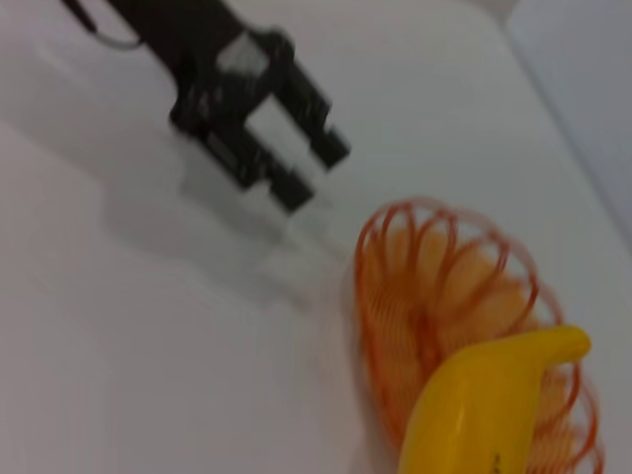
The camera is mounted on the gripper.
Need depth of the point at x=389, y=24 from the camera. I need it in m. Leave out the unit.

0.586

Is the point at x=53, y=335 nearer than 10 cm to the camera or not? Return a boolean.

false

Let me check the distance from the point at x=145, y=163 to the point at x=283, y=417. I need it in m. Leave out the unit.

0.169

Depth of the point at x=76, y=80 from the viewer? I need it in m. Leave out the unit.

0.388

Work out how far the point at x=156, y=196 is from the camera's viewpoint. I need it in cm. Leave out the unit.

35.1

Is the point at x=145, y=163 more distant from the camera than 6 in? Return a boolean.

true

